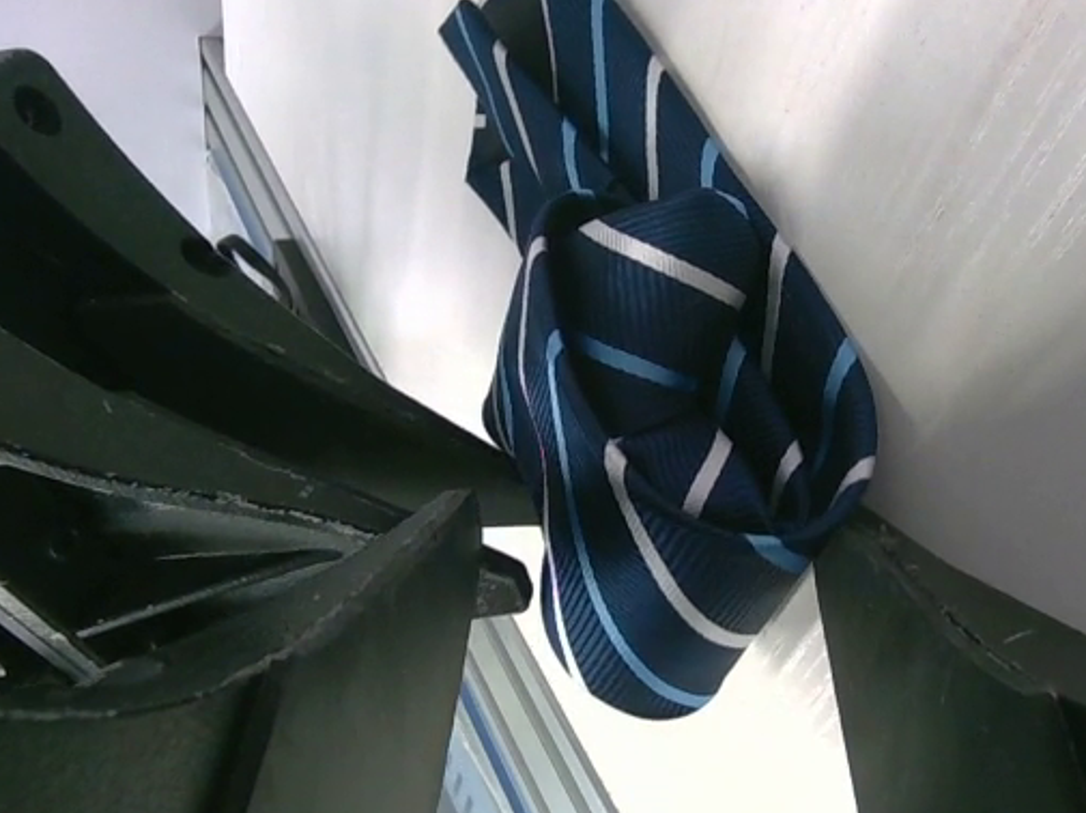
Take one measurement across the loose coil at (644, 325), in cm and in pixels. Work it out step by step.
Real size ≈ 6.5 cm
Opposite edges: (494, 369), (810, 277)
Apparent size = √((810 − 494)² + (369 − 277)²) = 329 px
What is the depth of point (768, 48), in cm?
16.0
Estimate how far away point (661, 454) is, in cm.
14.5
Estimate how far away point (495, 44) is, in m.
0.200
